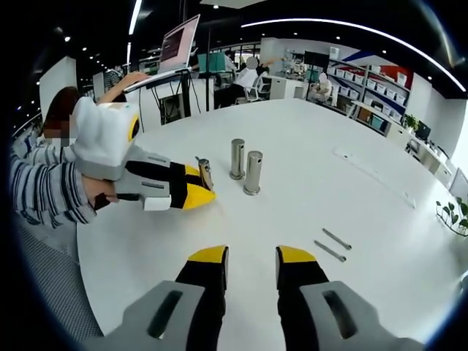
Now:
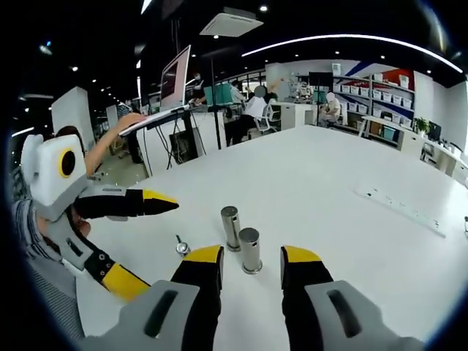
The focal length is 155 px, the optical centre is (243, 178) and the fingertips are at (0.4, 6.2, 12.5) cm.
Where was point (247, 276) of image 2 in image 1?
[247, 197]
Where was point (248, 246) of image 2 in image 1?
[253, 163]
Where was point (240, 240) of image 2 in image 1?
[244, 167]
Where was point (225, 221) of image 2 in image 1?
[233, 151]
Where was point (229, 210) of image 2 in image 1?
[237, 141]
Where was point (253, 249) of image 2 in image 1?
[256, 170]
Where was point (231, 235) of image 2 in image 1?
[236, 163]
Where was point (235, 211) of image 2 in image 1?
[242, 142]
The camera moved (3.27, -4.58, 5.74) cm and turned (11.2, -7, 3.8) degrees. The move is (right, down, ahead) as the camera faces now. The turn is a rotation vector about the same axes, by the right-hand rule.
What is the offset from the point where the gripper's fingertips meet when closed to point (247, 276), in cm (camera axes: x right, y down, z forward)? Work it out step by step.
In image 1: (247, 197)
Lens distortion: too large to triangulate
Depth by eye ≈ 15.7 cm
Right of the camera ≈ 0.5 cm
Down from the camera ≈ 11.6 cm
Offset = (right, down, depth) - fingertips = (0.5, 11.6, 15.7) - (0.4, 6.2, 12.5) = (0.1, 5.4, 3.2) cm
Would closing now pinch that exact spot? no
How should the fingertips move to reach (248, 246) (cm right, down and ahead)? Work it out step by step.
In image 1: (253, 163)
Lens distortion: too large to triangulate
Depth by eye ≈ 13.4 cm
Right of the camera ≈ 0.5 cm
Down from the camera ≈ 6.3 cm
Offset = (right, down, depth) - fingertips = (0.5, 6.3, 13.4) - (0.4, 6.2, 12.5) = (0.1, 0.1, 0.9) cm
Would closing now pinch that exact spot? maybe
